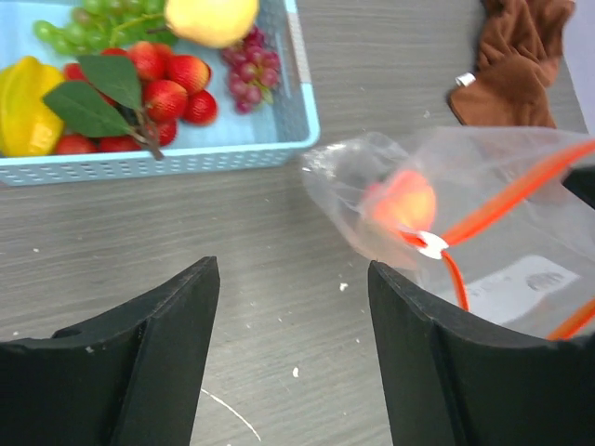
In this image, is the red strawberry at pixel (164, 97) narrower than 2.1 inches? (Y/N)
Y
camera to the light-blue basket at pixel (275, 135) distance pls
16.6 inches
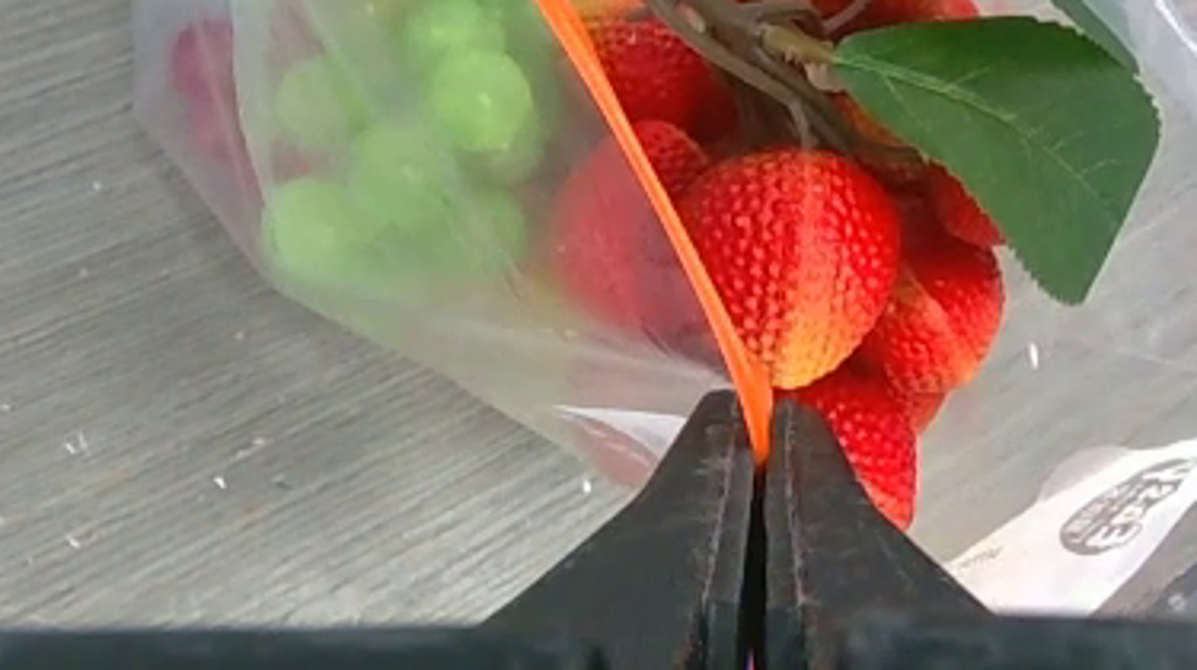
In this image, is the food at pixel (793, 231) narrower than 0.7 inches? (Y/N)
N
camera to the food at pixel (793, 231) distance pls
7.3 inches
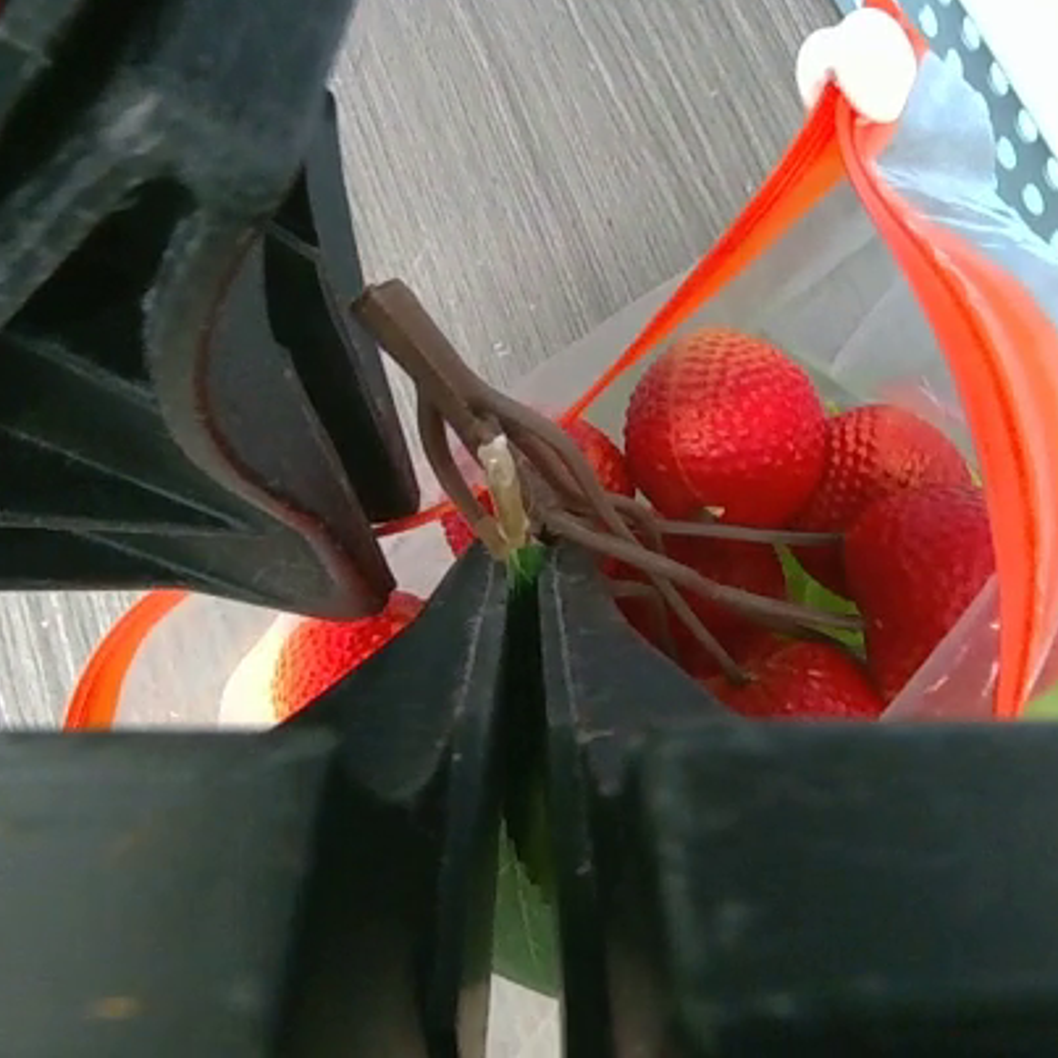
camera to the white slider at pixel (862, 53) distance pls
5.6 inches
